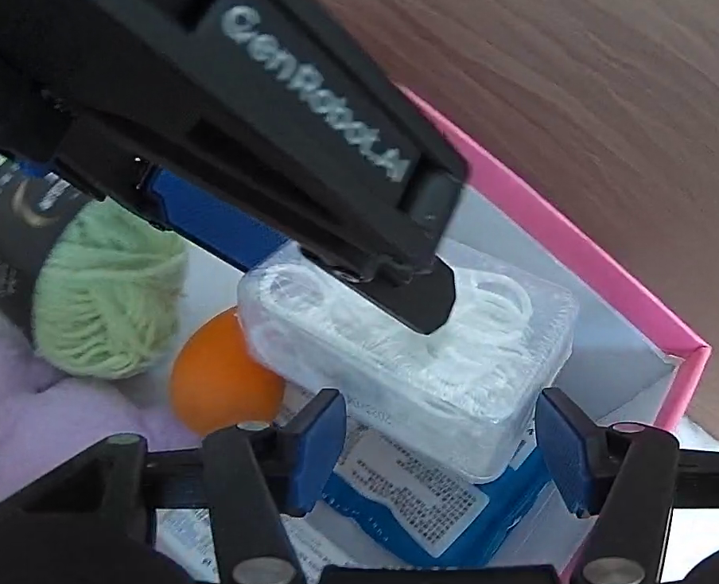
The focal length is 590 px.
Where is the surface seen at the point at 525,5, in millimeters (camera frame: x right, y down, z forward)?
(67, -120, 221)

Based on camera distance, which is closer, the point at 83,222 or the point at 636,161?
the point at 83,222

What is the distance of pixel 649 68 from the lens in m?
0.201

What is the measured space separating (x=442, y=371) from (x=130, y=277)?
0.337 ft

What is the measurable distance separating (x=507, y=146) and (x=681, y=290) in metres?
0.105

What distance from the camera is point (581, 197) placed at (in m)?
0.243

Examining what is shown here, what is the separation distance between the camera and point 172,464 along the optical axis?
92mm

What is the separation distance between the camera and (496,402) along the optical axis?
0.121m

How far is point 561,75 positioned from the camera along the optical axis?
0.224 m

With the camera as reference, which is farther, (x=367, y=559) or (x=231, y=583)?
(x=367, y=559)

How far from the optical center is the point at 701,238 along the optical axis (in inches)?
8.79

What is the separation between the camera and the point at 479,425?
120 mm

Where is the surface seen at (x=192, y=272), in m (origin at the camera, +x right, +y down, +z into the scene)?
(-0.067, -0.007, 0.230)

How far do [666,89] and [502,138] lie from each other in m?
0.077

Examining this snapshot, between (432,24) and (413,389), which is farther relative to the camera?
(432,24)

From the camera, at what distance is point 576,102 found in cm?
22.5

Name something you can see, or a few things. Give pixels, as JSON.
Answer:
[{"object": "printed label", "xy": [434, 522]}, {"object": "black band", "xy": [9, 255]}, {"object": "orange teardrop sponge", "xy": [220, 375]}, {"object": "lilac fluffy cloth", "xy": [14, 434]}]

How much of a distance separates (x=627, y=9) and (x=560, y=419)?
0.174 m
